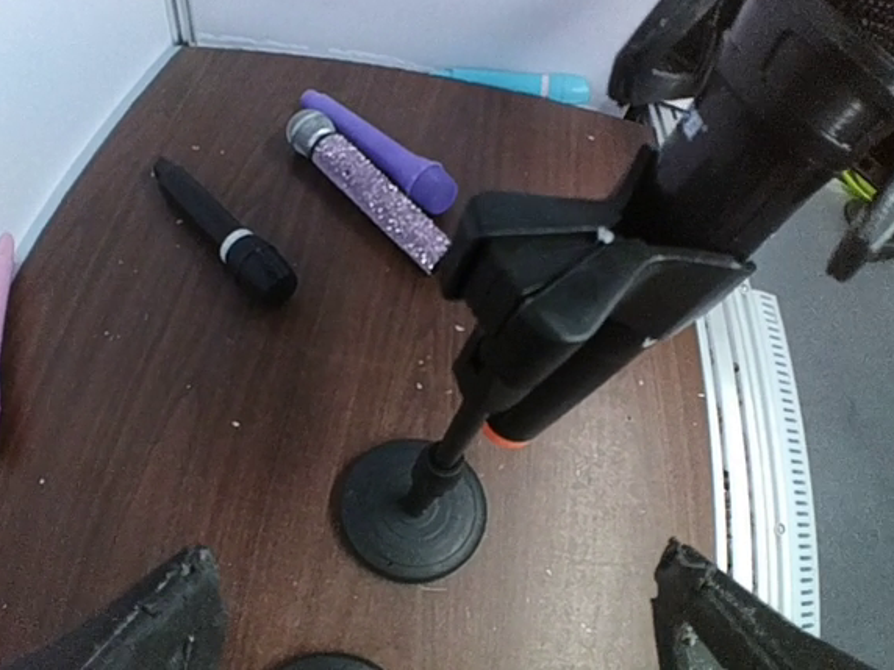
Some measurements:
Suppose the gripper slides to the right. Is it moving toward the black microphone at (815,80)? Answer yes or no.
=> Yes
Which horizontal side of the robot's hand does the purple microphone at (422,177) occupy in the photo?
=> left
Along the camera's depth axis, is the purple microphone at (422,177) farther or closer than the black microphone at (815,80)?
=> farther
